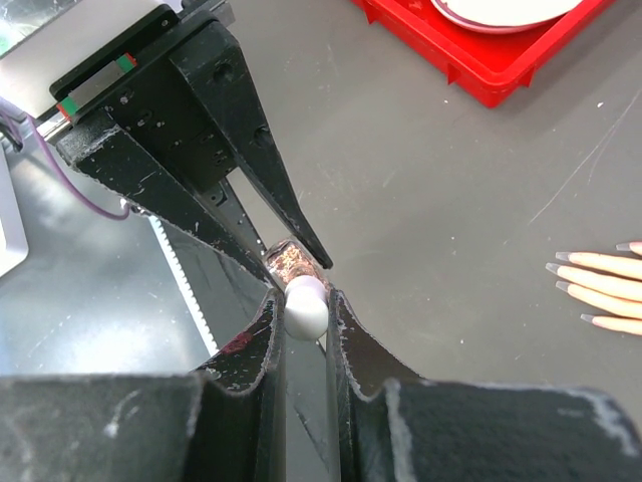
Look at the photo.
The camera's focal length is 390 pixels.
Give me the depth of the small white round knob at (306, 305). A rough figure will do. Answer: 12 centimetres
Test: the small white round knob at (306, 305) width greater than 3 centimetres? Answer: No
